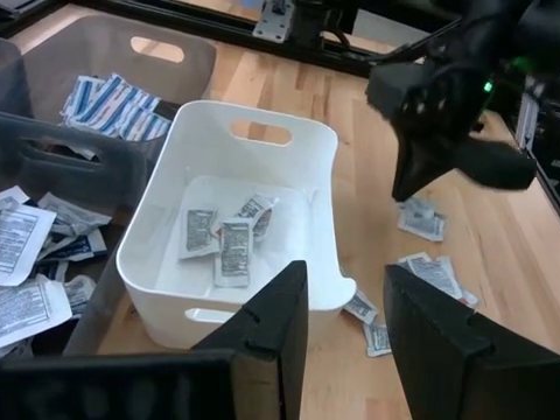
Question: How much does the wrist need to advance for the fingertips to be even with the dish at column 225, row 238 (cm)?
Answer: 19.3

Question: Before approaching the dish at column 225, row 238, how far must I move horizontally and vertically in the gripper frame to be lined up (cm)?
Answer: left by 8.6; down by 7.1

